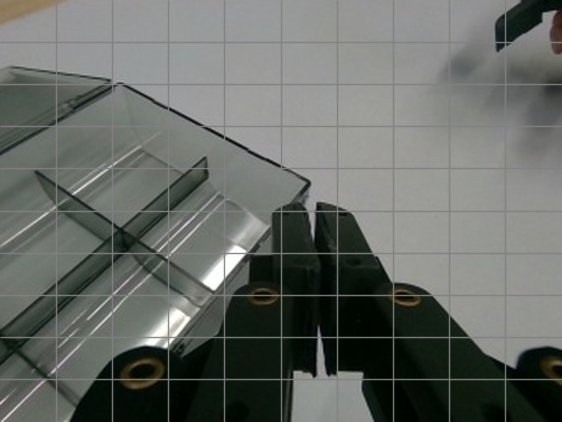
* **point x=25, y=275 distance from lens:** 17.8 cm.
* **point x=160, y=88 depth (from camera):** 28.4 cm.
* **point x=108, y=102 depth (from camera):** 20.6 cm.
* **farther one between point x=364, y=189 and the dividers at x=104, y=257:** Point x=364, y=189.
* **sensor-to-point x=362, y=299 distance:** 7.7 cm.
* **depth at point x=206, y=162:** 20.5 cm.
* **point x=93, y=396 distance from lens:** 5.1 cm.
